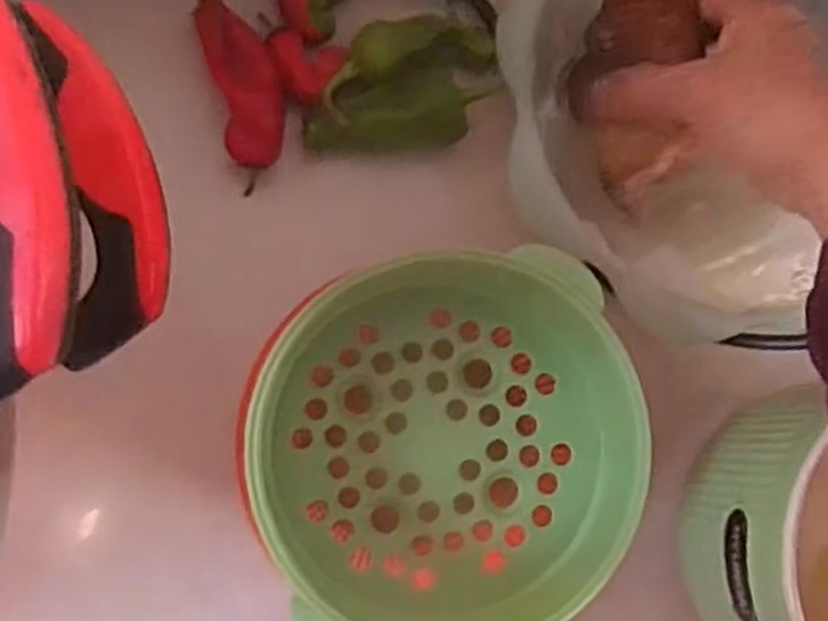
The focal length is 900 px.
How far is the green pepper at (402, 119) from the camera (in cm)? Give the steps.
Edge pixels: (306, 113), (481, 100)
Physical size ≈ 9.2 cm
Apparent size = √((481 - 306)² + (113 - 100)²) = 175 px
Depth = focal length × physical size / apparent size = 900 × 9.2 / 175 = 47.3 cm
